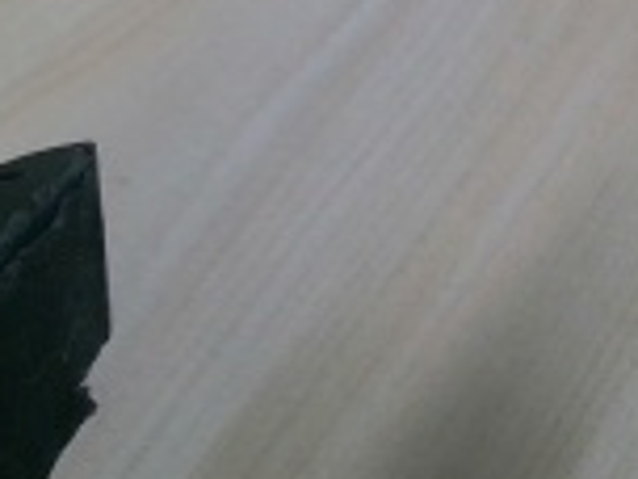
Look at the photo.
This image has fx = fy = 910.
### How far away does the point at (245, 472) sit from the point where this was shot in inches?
5.4

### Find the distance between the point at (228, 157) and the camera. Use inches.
6.1

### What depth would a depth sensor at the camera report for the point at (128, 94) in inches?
6.3

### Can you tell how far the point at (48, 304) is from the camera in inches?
3.3

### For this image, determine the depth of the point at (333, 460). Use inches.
5.4

